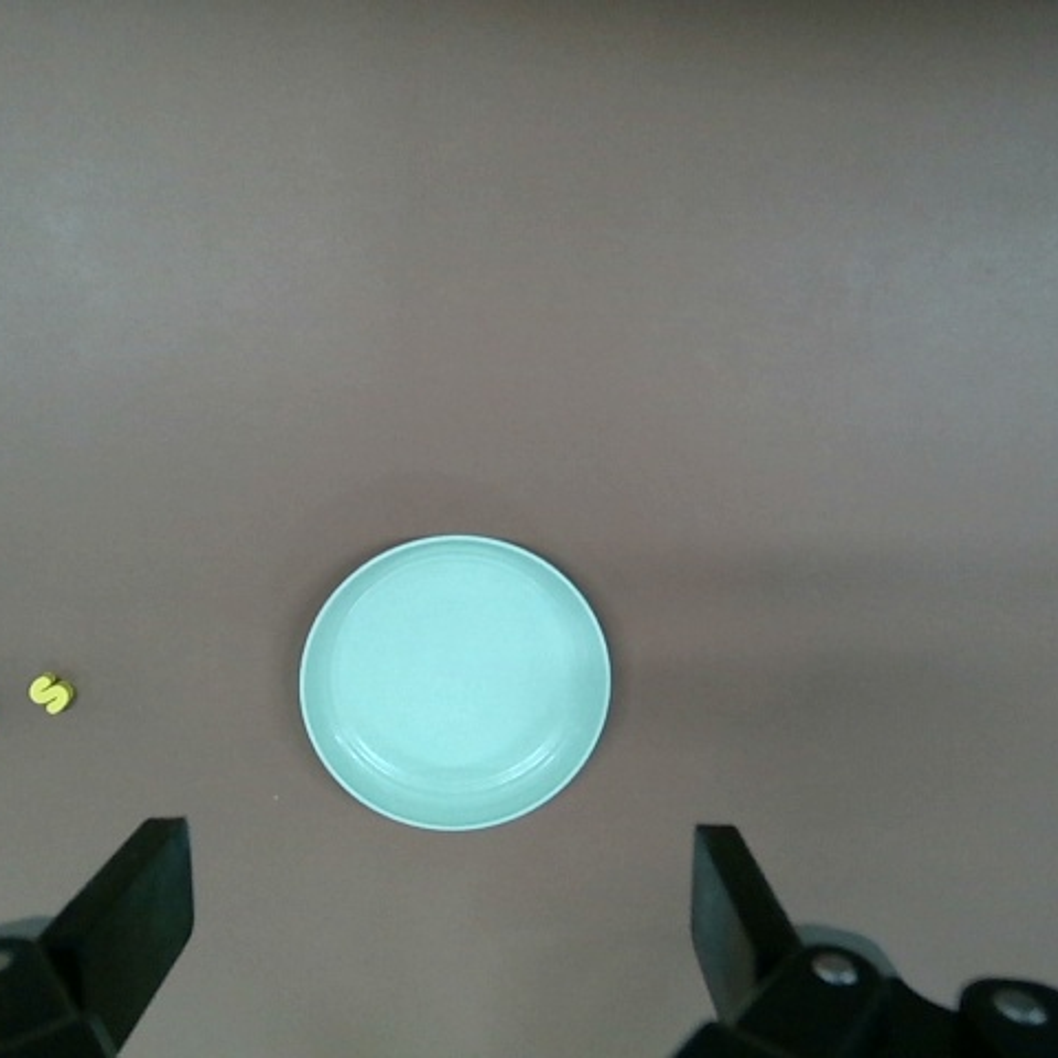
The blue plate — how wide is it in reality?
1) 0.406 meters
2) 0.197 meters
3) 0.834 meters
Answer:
2
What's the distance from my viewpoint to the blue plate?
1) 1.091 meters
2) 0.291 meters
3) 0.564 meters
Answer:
3
